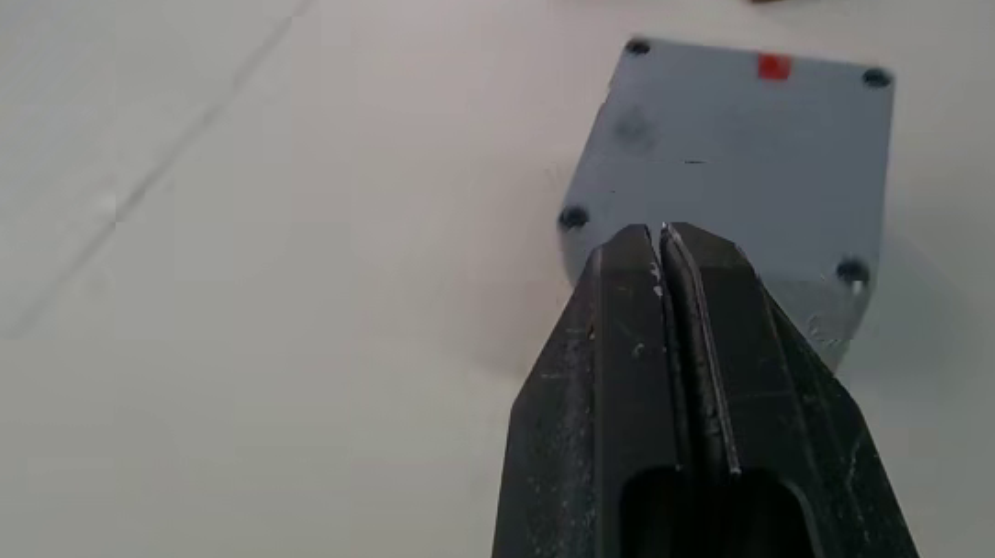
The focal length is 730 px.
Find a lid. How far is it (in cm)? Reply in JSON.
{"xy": [751, 145], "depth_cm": 18.0}
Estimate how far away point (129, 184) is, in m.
0.281
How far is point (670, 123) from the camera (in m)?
0.188
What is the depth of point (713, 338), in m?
0.067
